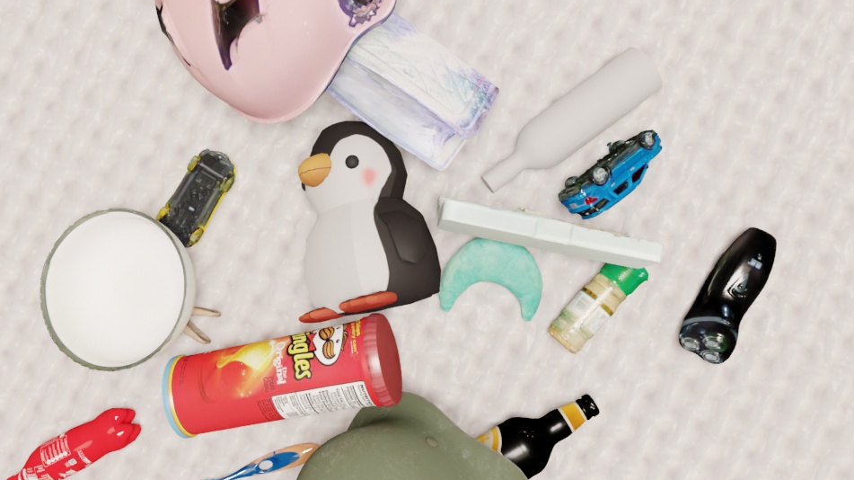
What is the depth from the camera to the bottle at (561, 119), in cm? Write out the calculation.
Edges: (485, 185), (652, 62)
Actual size parallel to the image plane ≈ 20.6 cm
Size in pixels = √((652 − 485)² + (185 − 62)²) = 207 px
Focal length ≈ 820 px
Distance from the camera = focal length × actual size ÷ size in pixels = 820 × 20.6 ÷ 207 = 81.6 cm
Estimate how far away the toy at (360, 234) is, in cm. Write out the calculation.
Edges: (363, 122), (363, 313)
Actual size parallel to the image plane ≈ 18.5 cm
Size in pixels = 313 − 122 = 191 px
Distance from the camera = focal length × actual size ÷ size in pixels = 820 × 18.5 ÷ 191 = 79.4 cm
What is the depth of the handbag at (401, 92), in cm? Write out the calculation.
Edges: (351, 47), (475, 133)
Actual size parallel to the image plane ≈ 14.6 cm
Size in pixels = √((475 − 351)² + (133 − 47)²) = 151 px
Distance from the camera = focal length × actual size ÷ size in pixels = 820 × 14.6 ÷ 151 = 79.3 cm
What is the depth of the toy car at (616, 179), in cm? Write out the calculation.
Edges: (567, 209), (658, 135)
Actual size parallel to the image plane ≈ 11.5 cm
Size in pixels = √((658 − 567)² + (209 − 135)²) = 117 px
Distance from the camera = focal length × actual size ÷ size in pixels = 820 × 11.5 ÷ 117 = 80.6 cm
